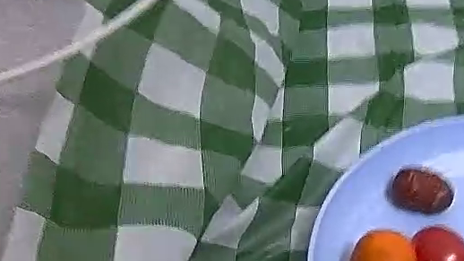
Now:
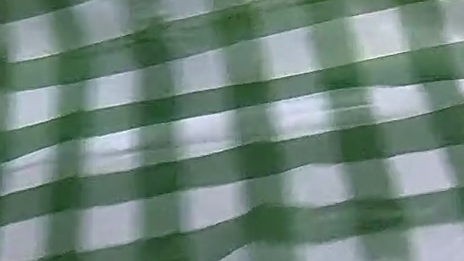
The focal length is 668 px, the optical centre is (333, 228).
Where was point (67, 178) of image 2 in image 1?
out of view
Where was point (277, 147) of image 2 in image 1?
out of view
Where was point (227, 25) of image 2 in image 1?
out of view
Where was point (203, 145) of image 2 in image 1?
out of view
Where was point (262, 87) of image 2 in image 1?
out of view
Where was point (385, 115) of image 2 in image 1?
out of view
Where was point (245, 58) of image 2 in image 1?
out of view
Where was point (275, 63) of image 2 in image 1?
out of view
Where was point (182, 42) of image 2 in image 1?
out of view
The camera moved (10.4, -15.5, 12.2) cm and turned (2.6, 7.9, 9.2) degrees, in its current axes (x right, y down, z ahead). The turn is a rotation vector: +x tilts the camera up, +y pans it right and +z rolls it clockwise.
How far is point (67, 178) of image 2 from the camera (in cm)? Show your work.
Same point in image 1: out of view, so can't triangulate
Estimated depth ≈ 39.1 cm
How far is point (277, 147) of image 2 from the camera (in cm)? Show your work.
Same point in image 1: out of view, so can't triangulate
Estimated depth ≈ 40.0 cm
